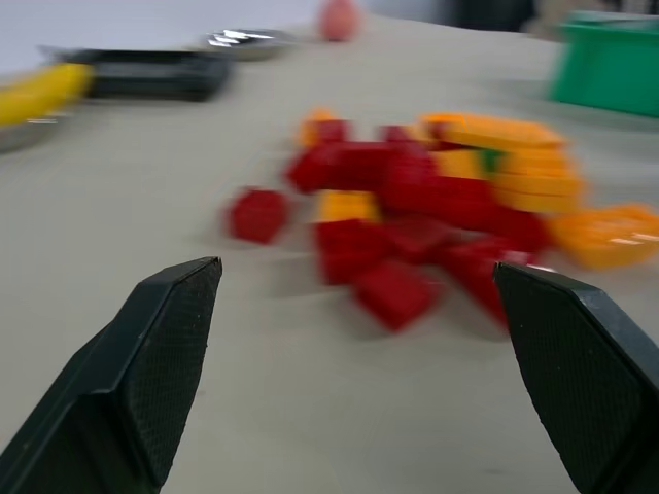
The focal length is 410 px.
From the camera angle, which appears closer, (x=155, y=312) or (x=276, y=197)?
(x=155, y=312)

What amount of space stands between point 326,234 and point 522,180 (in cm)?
12.2

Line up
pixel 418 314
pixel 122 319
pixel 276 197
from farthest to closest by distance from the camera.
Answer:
1. pixel 276 197
2. pixel 418 314
3. pixel 122 319

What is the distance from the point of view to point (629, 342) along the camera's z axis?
6.3cm

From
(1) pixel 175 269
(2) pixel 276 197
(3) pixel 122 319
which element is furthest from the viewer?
(2) pixel 276 197

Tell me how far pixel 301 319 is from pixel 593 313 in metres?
0.15

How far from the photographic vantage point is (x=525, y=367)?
0.09 metres

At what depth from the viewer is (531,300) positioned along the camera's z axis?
85mm

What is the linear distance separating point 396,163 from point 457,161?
0.05 m

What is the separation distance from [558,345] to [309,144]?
0.26 m

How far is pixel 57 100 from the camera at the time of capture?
377 mm

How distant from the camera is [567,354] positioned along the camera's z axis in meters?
0.07

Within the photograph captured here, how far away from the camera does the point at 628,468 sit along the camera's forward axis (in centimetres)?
6.0

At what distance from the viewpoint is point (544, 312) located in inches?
3.14

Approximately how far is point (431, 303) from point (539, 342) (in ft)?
0.41

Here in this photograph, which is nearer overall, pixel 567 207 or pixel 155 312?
pixel 155 312

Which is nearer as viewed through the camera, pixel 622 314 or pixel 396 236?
pixel 622 314

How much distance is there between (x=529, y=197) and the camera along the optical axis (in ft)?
0.78

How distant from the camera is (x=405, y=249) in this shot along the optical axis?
22.3cm

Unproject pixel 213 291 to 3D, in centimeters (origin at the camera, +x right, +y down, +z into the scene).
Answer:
(-2.8, 1.1, 9.9)

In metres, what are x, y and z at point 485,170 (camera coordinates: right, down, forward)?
(0.106, -0.053, 0.275)

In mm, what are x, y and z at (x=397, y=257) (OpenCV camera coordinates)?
(39, 5, 227)

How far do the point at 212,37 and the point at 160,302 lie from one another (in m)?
0.72
